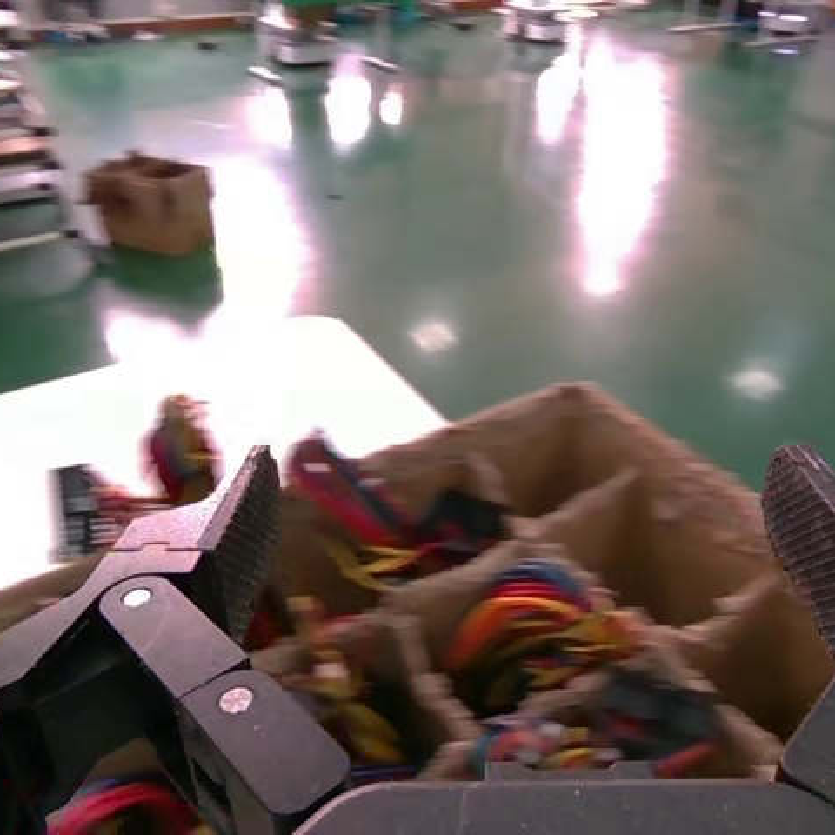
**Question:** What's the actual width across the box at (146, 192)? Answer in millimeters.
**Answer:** The real width of the box at (146, 192) is roughly 427 millimeters.

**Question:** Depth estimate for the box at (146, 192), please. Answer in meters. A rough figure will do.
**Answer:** The camera is separated from the box at (146, 192) by 2.76 meters.

